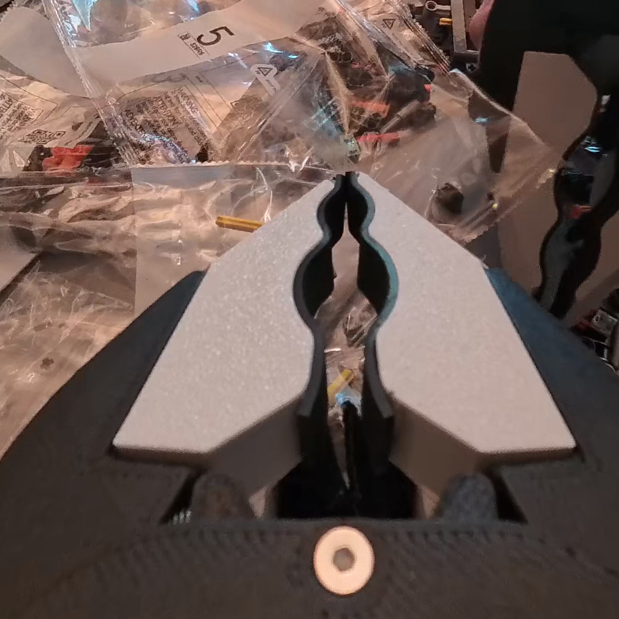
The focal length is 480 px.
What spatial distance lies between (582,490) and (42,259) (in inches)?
8.99

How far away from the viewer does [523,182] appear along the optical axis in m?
0.153

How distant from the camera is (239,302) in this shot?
89 mm

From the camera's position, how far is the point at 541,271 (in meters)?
0.165

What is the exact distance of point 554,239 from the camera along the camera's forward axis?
0.211 m

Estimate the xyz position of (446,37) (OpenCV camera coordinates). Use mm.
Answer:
(88, -176, 275)

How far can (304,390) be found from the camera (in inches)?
2.94

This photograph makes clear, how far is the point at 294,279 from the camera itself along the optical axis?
0.093 meters

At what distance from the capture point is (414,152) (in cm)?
23.1

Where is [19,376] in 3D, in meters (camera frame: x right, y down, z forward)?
(-0.110, 0.022, 0.202)

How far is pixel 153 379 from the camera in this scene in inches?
3.09

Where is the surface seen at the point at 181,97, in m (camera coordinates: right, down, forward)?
(-0.064, -0.108, 0.230)

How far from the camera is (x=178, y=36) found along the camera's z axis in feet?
0.845
